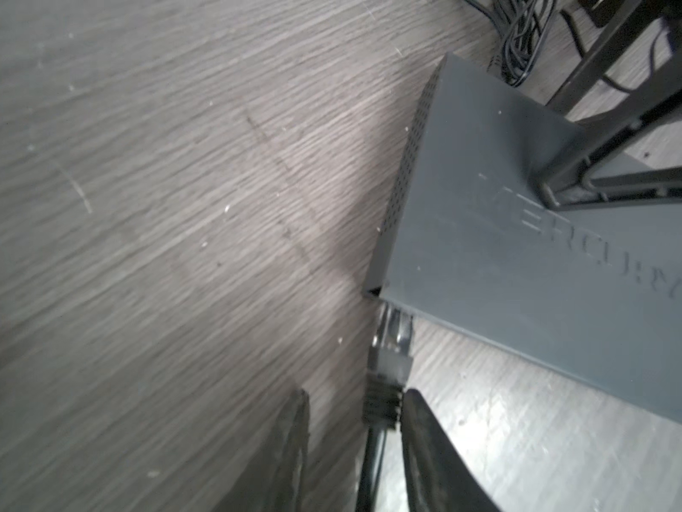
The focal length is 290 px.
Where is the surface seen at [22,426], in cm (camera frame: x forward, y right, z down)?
(8.6, -9.0, 4.5)

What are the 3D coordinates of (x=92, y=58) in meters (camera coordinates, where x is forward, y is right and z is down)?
(0.109, -0.094, -0.070)

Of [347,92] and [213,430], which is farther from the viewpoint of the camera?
[347,92]

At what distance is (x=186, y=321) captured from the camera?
10.0cm

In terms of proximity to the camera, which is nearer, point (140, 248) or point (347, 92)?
point (140, 248)

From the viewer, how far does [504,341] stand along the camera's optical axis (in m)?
0.10

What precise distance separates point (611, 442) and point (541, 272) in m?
0.09

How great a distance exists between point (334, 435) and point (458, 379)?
53 millimetres

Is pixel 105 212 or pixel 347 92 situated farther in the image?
pixel 347 92

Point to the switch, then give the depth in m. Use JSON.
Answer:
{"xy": [554, 310], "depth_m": 0.104}

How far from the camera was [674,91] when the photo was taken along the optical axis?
2.91 inches

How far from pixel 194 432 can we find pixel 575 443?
152 millimetres

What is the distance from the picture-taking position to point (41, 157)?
10.0 centimetres

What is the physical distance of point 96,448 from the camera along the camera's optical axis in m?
0.09

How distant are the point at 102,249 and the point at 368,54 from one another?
5.33 inches

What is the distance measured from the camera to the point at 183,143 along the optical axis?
0.362 ft

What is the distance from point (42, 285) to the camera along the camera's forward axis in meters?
0.09

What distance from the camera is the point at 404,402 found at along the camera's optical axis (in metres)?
0.09
